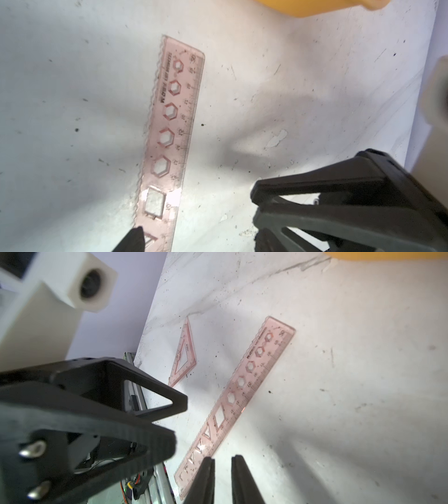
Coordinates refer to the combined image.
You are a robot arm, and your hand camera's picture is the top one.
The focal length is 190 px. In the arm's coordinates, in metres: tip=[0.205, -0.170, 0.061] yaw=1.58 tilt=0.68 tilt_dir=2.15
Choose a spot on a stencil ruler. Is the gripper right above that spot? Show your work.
Stencil ruler: at (170, 139)
Spot straight below the gripper: (164, 200)
Offset right in the image: about 0.004 m
Offset up in the image: about 0.040 m
Image right, in the arm's axes = (cos(yaw), sin(yaw)) = (cos(1.58), sin(1.58)) = (-0.009, 1.000)
Image up, in the arm's axes = (-sin(yaw), cos(yaw)) = (-1.000, -0.009)
Move = offset right * image right + offset up * image up = 0.004 * (-0.009, 1.000) + 0.040 * (-1.000, -0.009) = (-0.040, 0.004) m
Goal = tip + move = (0.205, -0.170) + (-0.040, 0.004) = (0.165, -0.166) m
Length of the move = sqrt((-0.040)^2 + 0.004^2) = 0.040 m
Lined up (within 0.02 m)? 0.040 >= 0.02, so no
